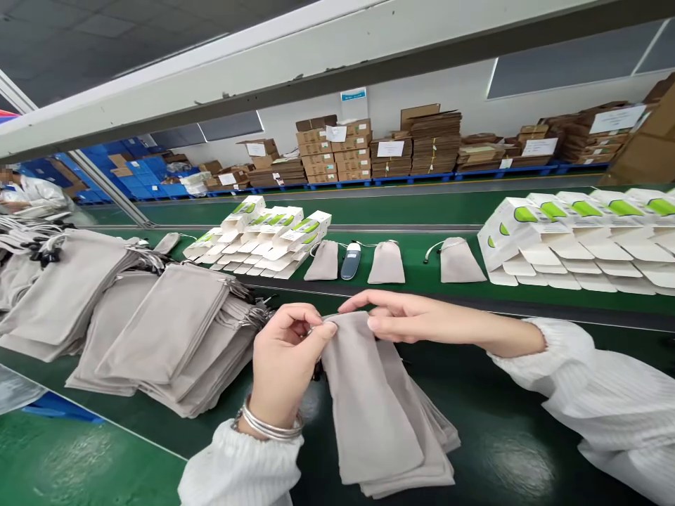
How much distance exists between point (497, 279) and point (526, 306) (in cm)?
9.6

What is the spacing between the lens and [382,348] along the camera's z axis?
0.295 meters

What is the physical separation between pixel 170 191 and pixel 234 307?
565.5 cm

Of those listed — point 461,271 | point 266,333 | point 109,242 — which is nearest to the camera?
point 266,333

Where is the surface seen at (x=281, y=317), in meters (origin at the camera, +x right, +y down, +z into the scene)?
(-0.060, 0.090, 0.228)

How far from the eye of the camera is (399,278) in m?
0.495

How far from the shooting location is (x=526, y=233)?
0.454 meters

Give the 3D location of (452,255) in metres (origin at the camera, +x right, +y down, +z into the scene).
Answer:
(0.268, 0.008, 0.546)

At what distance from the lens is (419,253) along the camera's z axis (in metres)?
0.603

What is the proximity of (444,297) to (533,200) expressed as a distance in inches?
14.04

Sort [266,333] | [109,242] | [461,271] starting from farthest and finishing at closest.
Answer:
[461,271]
[109,242]
[266,333]

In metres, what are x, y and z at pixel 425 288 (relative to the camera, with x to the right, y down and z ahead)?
(0.184, 0.101, 0.486)

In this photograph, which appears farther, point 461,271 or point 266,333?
point 461,271

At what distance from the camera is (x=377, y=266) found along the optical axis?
0.542 metres

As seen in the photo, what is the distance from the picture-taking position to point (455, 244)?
0.569m

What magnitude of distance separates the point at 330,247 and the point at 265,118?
5.201 meters

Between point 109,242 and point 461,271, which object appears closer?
point 109,242

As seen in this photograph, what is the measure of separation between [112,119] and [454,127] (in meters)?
3.197

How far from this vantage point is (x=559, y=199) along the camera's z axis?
0.518m

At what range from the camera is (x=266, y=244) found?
57.9cm

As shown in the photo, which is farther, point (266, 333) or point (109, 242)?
point (109, 242)

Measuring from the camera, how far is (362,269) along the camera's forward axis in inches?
22.06

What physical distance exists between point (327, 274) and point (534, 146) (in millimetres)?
3624
